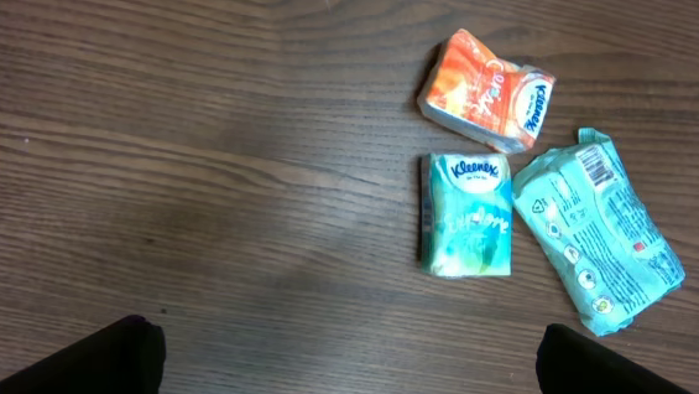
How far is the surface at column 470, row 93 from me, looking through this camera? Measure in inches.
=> Close to 9.4 in.
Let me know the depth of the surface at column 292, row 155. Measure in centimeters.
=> Somewhere near 25.8 cm.
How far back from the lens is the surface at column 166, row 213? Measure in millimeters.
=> It's about 249 mm away.
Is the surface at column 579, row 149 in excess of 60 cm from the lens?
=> No
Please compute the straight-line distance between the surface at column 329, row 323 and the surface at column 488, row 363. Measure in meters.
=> roughly 0.113 m
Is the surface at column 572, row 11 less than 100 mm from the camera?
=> No
